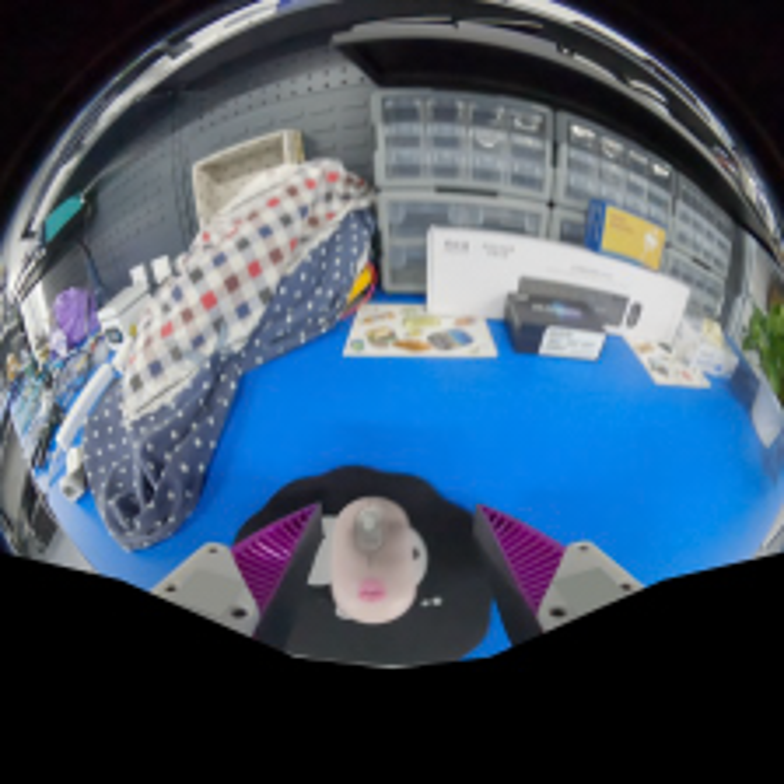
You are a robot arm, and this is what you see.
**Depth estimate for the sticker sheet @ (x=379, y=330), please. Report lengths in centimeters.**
46.0 cm

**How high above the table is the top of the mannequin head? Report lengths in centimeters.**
3.4 cm

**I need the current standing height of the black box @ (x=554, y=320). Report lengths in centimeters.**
6.4 cm

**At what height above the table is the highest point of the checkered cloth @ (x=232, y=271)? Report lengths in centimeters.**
24.7 cm

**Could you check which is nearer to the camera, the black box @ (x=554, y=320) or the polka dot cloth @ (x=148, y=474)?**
the polka dot cloth

